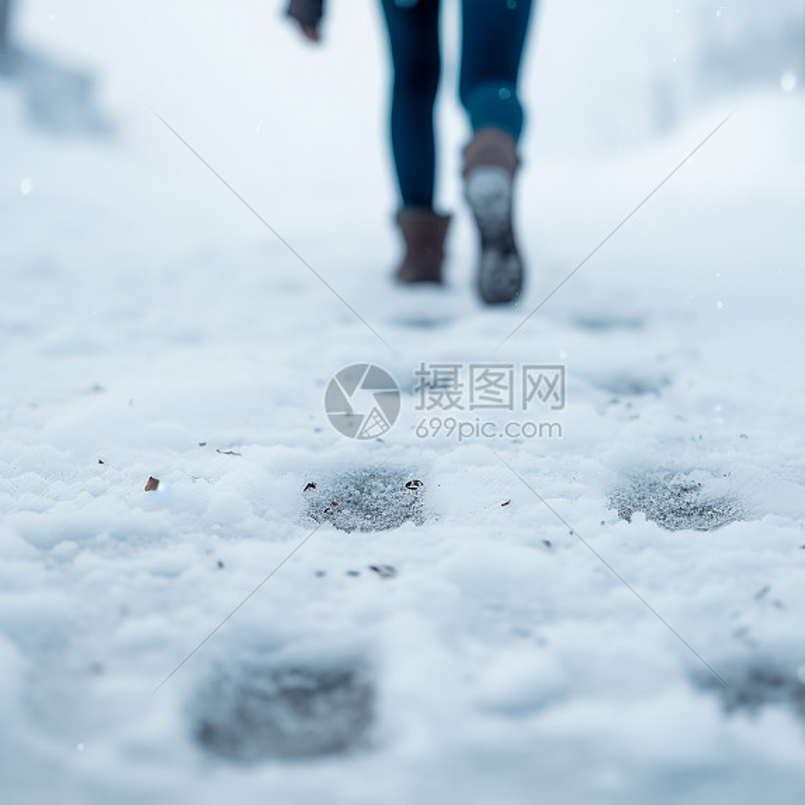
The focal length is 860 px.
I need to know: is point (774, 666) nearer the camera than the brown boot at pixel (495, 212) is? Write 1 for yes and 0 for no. 1
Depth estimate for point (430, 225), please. Roughly 1500 mm from the viewpoint.
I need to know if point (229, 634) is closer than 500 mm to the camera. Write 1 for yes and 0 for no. 0
